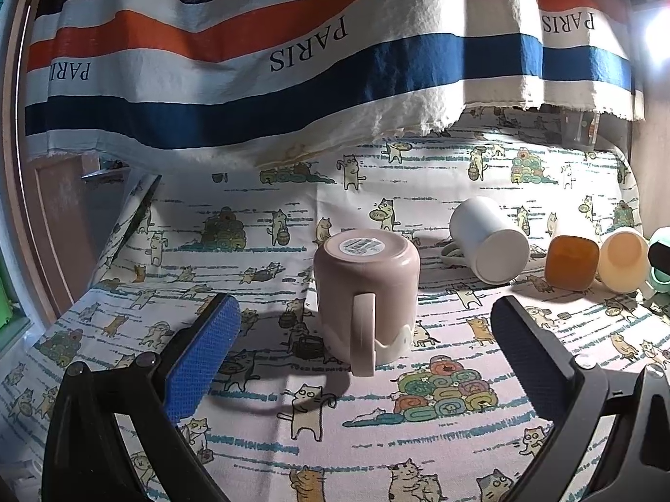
Q1. If this image had been mistakenly mirrored left-to-right, on which side of the white cup at (x=489, y=244) would the mug at (x=365, y=272) appear, right or left?
A. left
B. right
A1. B

Q2. Turn this photo 90° to the right: does the white cup at (x=489, y=244) end up below or above the mug at (x=365, y=272)?
A. below
B. above
A2. A

